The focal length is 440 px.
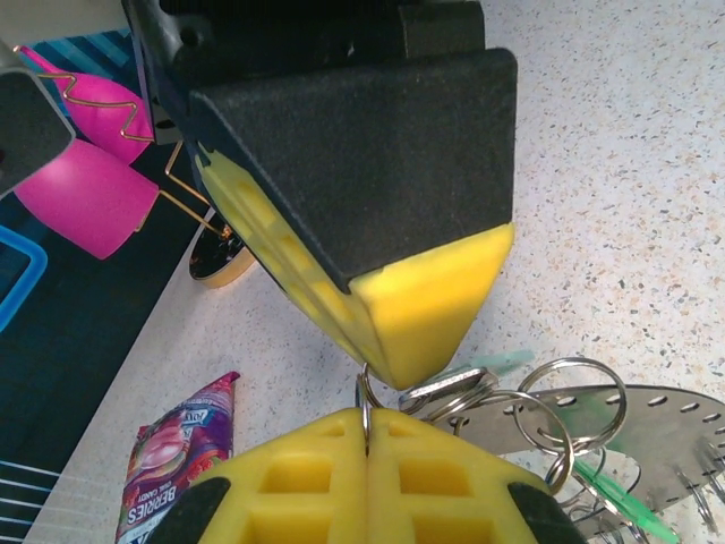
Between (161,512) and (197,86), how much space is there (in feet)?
1.194

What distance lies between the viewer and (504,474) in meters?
0.065

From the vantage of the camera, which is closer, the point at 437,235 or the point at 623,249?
the point at 437,235

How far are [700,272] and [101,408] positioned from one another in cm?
65.1

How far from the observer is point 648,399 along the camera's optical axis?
0.111m

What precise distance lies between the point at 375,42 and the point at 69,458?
26.59 inches

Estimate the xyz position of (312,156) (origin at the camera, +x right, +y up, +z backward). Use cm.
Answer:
(-0.8, 1.7, -6.6)

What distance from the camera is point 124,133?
1.626ft

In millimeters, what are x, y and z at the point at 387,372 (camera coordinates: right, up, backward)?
(5, -21, -91)

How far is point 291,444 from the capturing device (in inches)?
2.92

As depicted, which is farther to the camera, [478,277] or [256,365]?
[256,365]

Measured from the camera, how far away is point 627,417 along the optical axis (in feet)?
0.377

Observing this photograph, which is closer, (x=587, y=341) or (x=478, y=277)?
(x=478, y=277)

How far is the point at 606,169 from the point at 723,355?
0.134 m

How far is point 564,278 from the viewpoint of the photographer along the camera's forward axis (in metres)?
0.258

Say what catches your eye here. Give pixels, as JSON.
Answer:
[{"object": "green key", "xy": [617, 494]}, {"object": "pale-headed key", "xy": [499, 363]}]

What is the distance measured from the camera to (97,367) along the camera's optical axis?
591 millimetres

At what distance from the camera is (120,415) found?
52.8 centimetres
